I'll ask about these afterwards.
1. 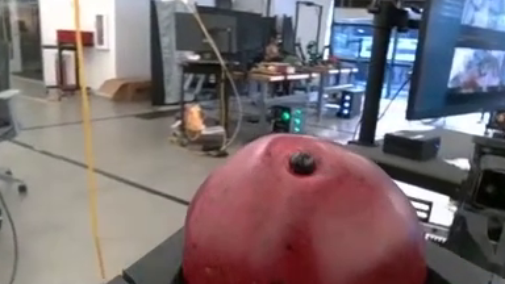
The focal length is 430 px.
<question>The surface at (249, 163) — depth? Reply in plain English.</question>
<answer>In camera coordinates, the surface at (249, 163) has a depth of 8 cm.</answer>
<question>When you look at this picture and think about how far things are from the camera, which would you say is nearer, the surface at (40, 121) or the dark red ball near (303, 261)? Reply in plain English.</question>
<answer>Of the surface at (40, 121) and the dark red ball near (303, 261), the lower depth value goes to the dark red ball near (303, 261).</answer>
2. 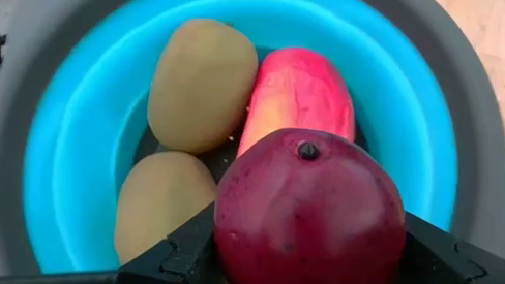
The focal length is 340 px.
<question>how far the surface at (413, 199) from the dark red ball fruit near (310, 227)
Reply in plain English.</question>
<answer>The distance separating the surface at (413, 199) and the dark red ball fruit near (310, 227) is roughly 9 cm.</answer>
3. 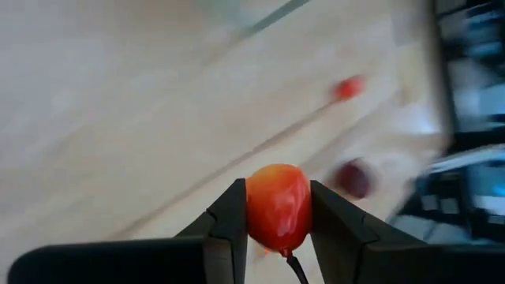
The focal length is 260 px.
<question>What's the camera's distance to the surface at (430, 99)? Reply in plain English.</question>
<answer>From where the picture was taken, the surface at (430, 99) is about 54 cm away.</answer>
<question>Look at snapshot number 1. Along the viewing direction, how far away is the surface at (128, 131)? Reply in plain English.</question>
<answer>The estimated depth of the surface at (128, 131) from the camera is 542 cm.</answer>
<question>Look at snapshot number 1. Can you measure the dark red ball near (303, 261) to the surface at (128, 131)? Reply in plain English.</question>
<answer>From the dark red ball near (303, 261) to the surface at (128, 131) it is 558 cm.</answer>
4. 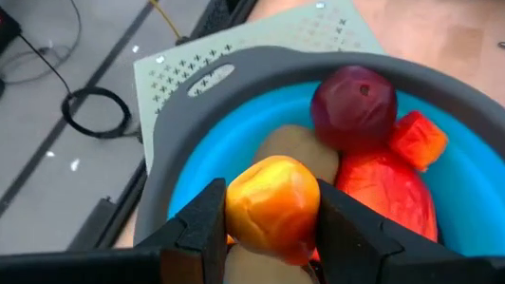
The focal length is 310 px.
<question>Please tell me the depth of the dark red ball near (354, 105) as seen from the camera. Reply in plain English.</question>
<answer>The distance between the camera and the dark red ball near (354, 105) comes out to 16 cm.</answer>
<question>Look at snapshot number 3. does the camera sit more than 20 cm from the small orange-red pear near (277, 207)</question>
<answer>No</answer>
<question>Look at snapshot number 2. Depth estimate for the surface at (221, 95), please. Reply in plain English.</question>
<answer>Along the camera's viewing axis, the surface at (221, 95) is 16 cm out.</answer>
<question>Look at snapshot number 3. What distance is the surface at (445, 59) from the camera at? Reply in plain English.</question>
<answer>The camera is separated from the surface at (445, 59) by 54 cm.</answer>
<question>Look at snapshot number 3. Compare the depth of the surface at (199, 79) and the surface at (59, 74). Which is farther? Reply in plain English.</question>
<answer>Ranking the surface at (199, 79) and the surface at (59, 74) by depth, the farther comes out as the surface at (199, 79).</answer>
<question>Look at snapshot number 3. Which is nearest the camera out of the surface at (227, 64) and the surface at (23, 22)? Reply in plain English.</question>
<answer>Of the surface at (23, 22) and the surface at (227, 64), the one nearer the lens is the surface at (23, 22).</answer>
